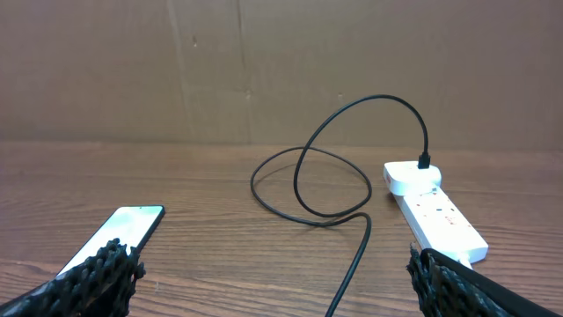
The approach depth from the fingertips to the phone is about 24 centimeters.
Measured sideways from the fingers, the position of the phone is 21 centimeters to the left.
